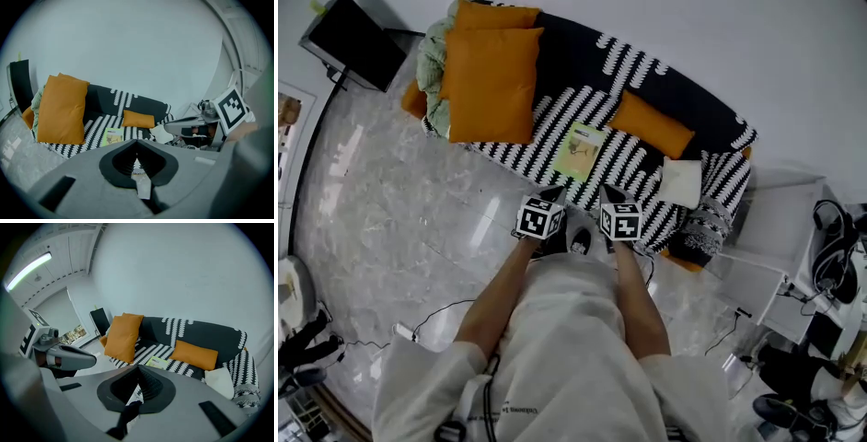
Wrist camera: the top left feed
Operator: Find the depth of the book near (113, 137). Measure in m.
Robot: 0.480
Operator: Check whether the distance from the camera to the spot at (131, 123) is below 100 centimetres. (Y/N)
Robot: Y
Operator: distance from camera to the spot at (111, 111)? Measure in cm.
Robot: 72.3
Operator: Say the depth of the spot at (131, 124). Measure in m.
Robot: 0.643
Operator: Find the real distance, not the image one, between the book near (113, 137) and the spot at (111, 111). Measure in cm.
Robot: 32.7
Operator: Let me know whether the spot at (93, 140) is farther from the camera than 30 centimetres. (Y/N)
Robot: Y
